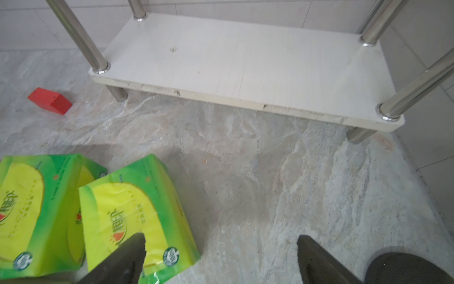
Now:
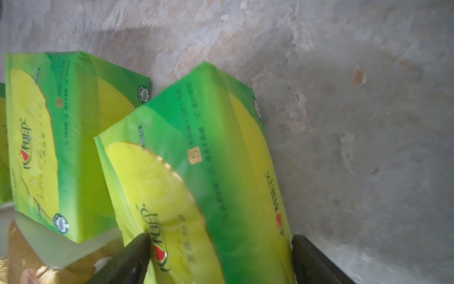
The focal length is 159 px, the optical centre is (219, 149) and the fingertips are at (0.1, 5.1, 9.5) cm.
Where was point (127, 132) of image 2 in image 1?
[110, 179]
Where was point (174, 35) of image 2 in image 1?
[126, 148]
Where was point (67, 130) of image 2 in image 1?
[56, 191]
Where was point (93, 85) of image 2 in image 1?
[79, 168]
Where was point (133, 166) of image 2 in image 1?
[112, 192]
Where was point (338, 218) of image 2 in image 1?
[209, 217]
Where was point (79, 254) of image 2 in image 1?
out of view
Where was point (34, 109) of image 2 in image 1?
[27, 183]
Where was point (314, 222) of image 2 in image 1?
[200, 223]
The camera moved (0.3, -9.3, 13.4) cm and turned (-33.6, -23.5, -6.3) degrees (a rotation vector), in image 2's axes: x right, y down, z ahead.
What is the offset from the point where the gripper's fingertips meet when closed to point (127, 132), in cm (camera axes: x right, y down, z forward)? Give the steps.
In image 1: (110, 179)
Lens distortion: small
Corrected for the turn = (110, 179) rotated by (33.6, 23.5, 6.3) degrees = (187, 76)
Shift in x = 187 - 127 = 60 px
Pixels from centre = 187 - 219 = -32 px
Depth = (focal length * move right - pixels from centre * move ahead) / shift = (159 * 0.3 - (-32) * 13.4) / 60 = (47.7 - (-428.8)) / 60 = 476.5 / 60 = 7.9 cm
Right of the camera = (x - centre x) * depth / focal length = (127 - 219) * 7.9 / 159 = -4.6 cm
Down from the camera = (y - centre y) * depth / focal length = (132 - 149) * 7.9 / 159 = -0.8 cm
Offset = (right, down, depth) - fingertips = (-4.6, -0.8, 7.9) - (0.1, 5.1, 9.5) = (-4.7, -5.9, -1.6) cm
Between the fingers? no
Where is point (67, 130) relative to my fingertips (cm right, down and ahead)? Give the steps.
In image 1: (56, 191)
Lens distortion: small
Corrected for the turn = (56, 191) rotated by (33.6, 23.5, 6.3) degrees = (152, 84)
Shift in x = 152 - 67 = 85 px
Pixels from centre = 152 - 219 = -67 px
Depth = (focal length * move right - pixels from centre * move ahead) / shift = (159 * 0.3 - (-67) * 13.4) / 85 = (47.7 - (-897.8)) / 85 = 945.5 / 85 = 11.1 cm
Right of the camera = (x - centre x) * depth / focal length = (67 - 219) * 11.1 / 159 = -10.6 cm
Down from the camera = (y - centre y) * depth / focal length = (130 - 149) * 11.1 / 159 = -1.3 cm
Offset = (right, down, depth) - fingertips = (-10.6, -1.3, 11.1) - (0.1, 5.1, 9.5) = (-10.7, -6.4, 1.6) cm
Between the fingers? no
